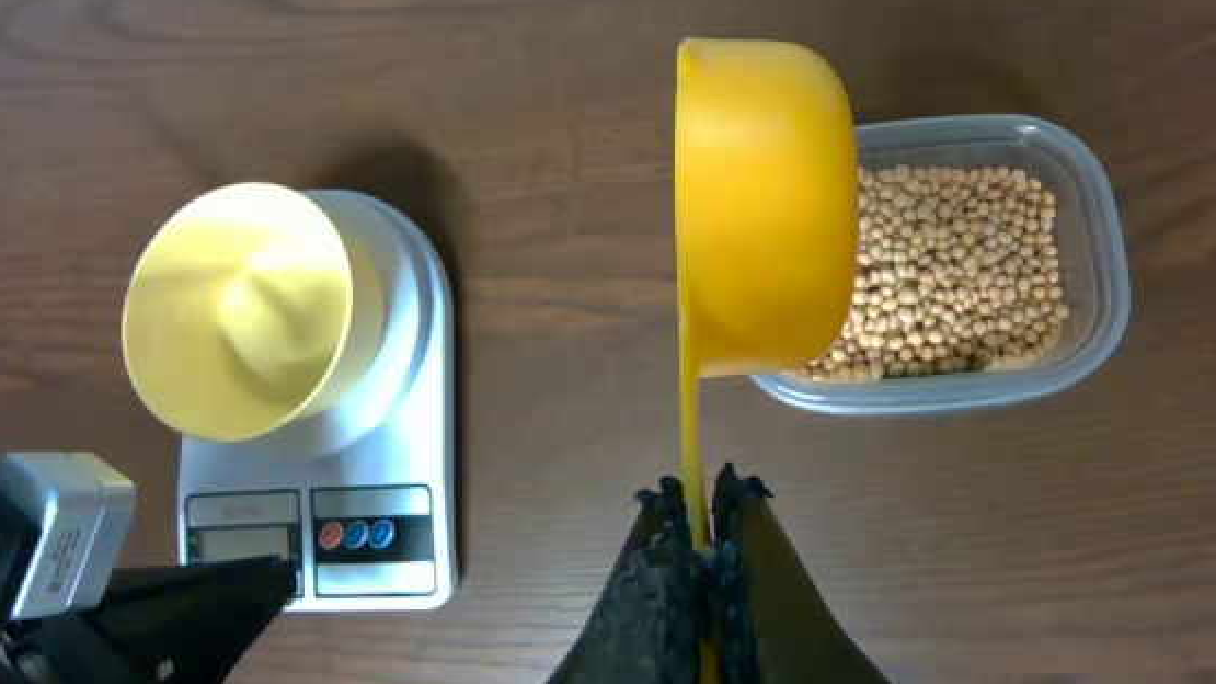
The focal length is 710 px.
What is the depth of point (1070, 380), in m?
0.273
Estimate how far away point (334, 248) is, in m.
0.320
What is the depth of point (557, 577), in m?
0.358
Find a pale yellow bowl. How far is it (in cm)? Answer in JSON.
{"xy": [255, 299], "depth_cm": 36.7}
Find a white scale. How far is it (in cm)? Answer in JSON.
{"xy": [323, 494], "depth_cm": 36.3}
